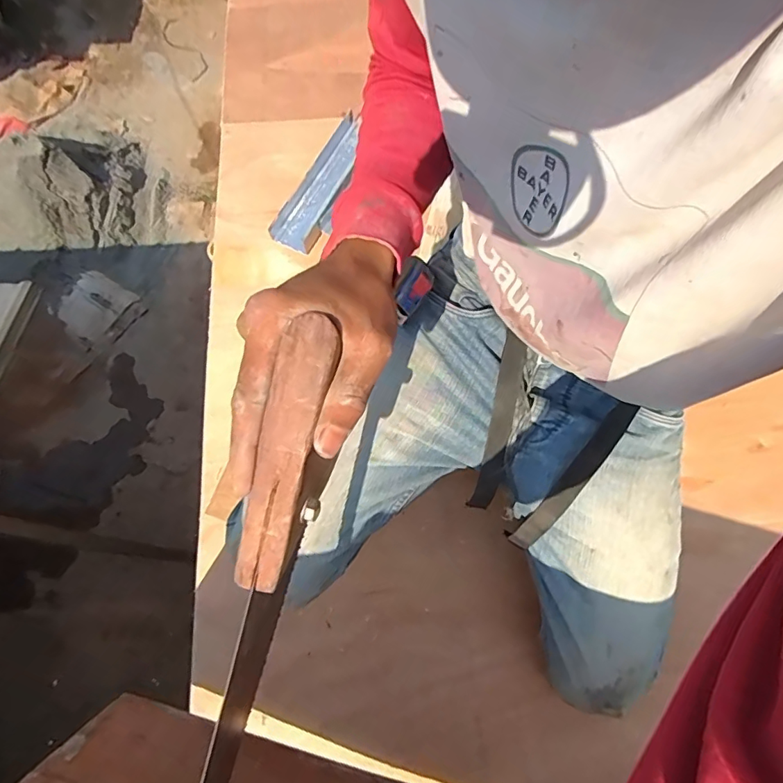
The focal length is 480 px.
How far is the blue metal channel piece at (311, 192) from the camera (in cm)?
91.0
